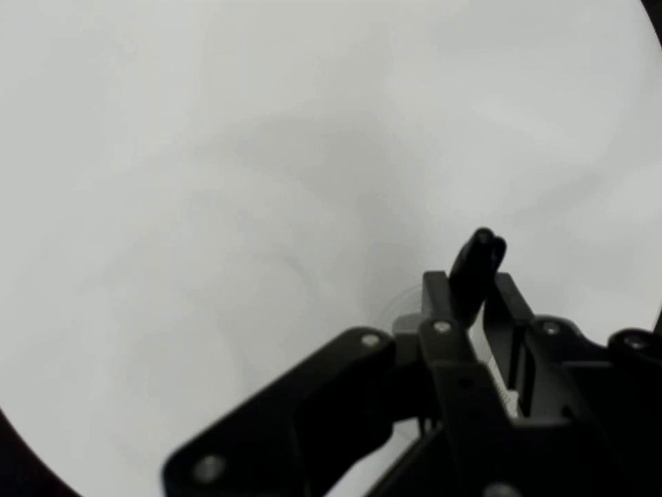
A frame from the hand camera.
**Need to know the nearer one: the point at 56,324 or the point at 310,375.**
the point at 310,375

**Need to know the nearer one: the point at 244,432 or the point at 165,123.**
the point at 244,432

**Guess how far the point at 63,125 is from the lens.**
43.2 centimetres

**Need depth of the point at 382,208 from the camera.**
38.6 centimetres

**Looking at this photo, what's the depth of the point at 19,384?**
44.0 centimetres

